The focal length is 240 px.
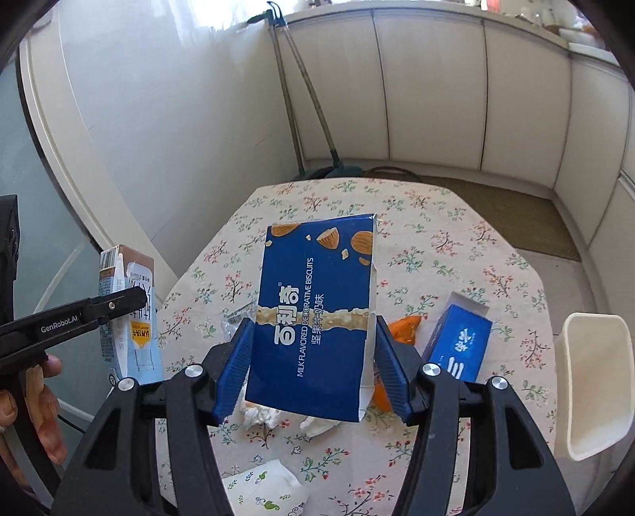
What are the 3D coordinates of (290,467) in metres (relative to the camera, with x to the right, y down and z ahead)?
(-0.023, 0.214, 0.188)

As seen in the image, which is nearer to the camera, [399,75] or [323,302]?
[323,302]

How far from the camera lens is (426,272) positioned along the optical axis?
325 millimetres

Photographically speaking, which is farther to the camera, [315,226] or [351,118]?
[351,118]

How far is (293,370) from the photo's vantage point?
0.325 ft

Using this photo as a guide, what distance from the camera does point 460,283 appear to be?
0.298 m

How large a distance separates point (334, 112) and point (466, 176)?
2.077ft

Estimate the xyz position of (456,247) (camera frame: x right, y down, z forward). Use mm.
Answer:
(228, -24, 342)

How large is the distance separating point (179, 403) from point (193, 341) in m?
0.307

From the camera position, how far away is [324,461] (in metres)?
0.189

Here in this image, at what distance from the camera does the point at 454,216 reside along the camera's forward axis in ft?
1.274

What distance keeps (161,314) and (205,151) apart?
1.484ft

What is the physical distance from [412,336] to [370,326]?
0.549ft

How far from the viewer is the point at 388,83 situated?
2.298 ft

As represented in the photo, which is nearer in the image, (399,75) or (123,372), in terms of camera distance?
(123,372)

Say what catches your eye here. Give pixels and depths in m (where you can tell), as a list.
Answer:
- small blue box [460,345]: 0.205 m
- carton [135,318]: 0.158 m
- dark blue biscuit box [318,310]: 0.103 m
- printed paper napkin [266,488]
- orange wrapper [405,330]: 0.234 m

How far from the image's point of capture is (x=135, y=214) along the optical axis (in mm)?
426

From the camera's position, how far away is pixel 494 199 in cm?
78.6
